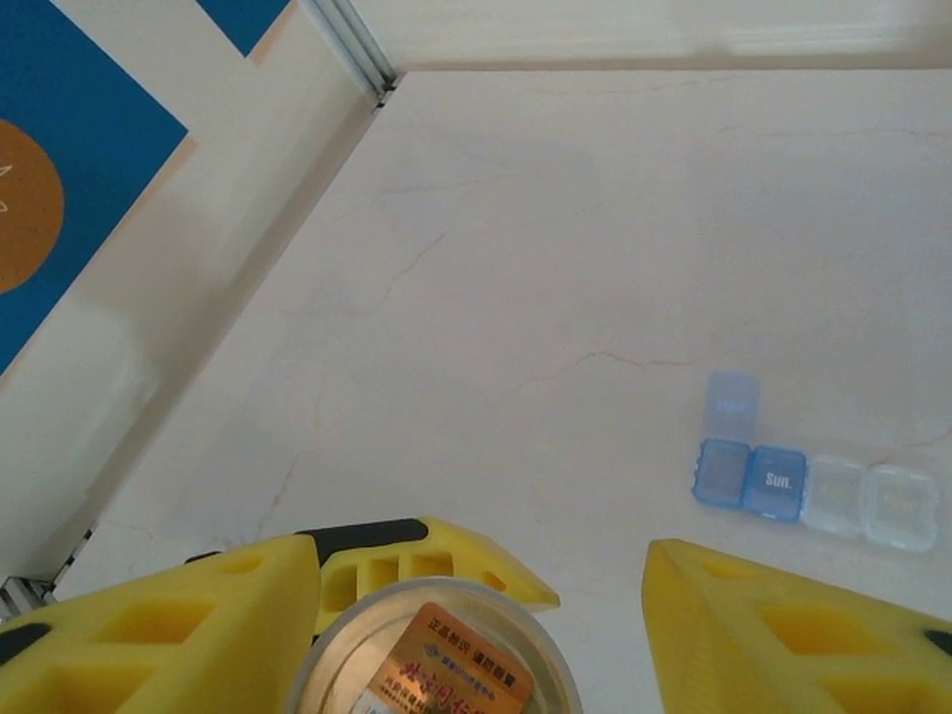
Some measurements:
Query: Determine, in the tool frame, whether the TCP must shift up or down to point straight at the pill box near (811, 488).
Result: down
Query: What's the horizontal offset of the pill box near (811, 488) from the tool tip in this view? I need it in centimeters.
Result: right: 18 centimeters
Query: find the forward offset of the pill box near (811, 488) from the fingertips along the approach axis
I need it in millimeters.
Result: 183 millimeters
